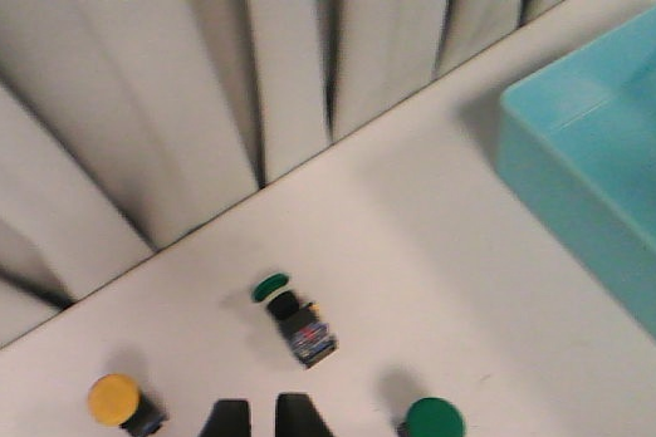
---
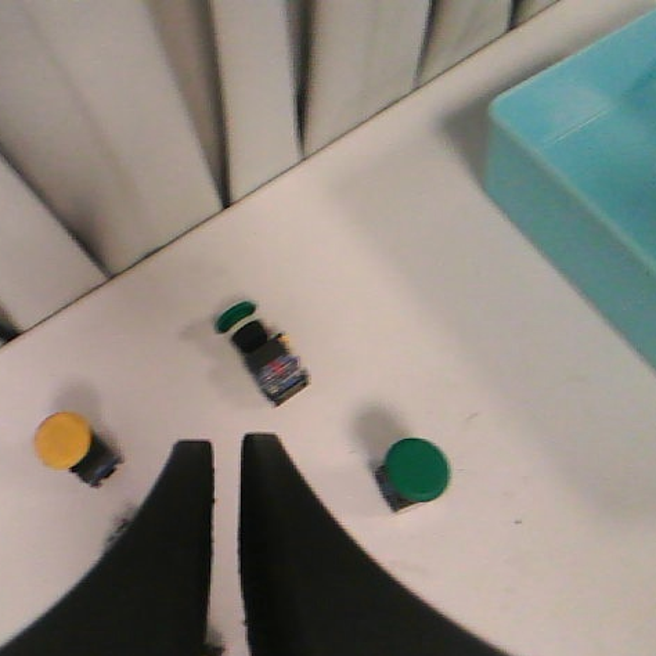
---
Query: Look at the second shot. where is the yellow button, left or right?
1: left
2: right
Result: 1: left
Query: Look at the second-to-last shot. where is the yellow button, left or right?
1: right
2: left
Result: 2: left
